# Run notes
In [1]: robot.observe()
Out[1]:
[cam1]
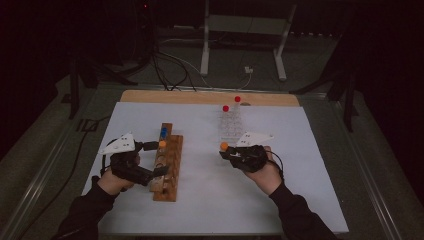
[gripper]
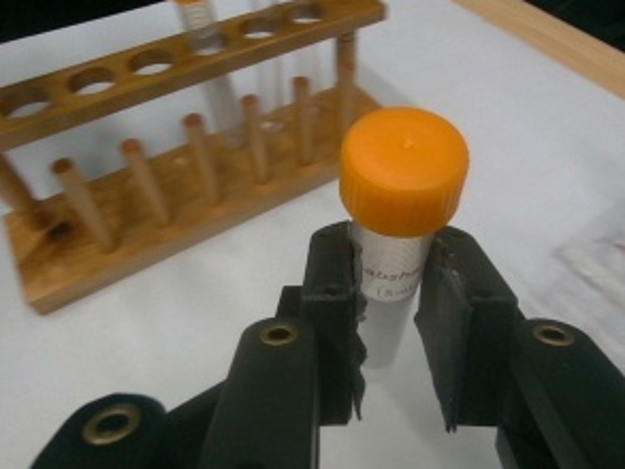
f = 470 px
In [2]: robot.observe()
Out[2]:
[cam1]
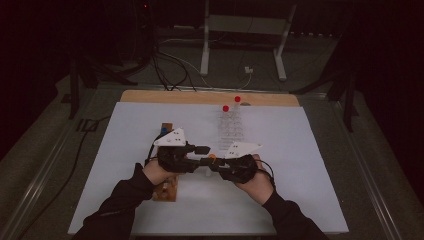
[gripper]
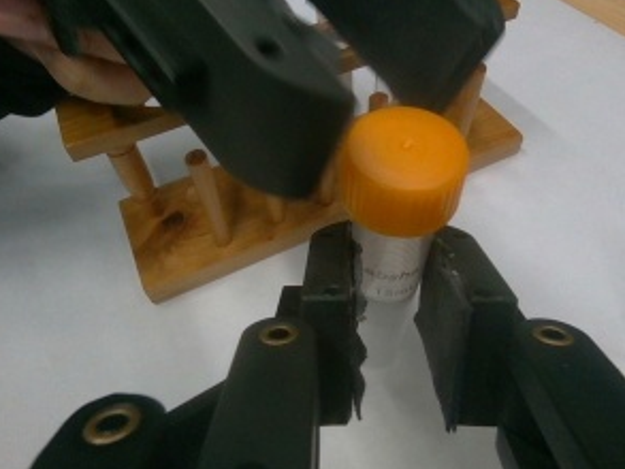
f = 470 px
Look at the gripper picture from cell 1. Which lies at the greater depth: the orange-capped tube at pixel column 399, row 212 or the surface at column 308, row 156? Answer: surface at column 308, row 156
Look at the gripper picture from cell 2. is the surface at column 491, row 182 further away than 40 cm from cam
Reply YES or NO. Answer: NO
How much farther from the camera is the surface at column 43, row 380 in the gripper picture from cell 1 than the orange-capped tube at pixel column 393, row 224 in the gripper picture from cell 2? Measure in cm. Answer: 16.2
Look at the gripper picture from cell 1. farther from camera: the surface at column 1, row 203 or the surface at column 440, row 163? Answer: surface at column 1, row 203
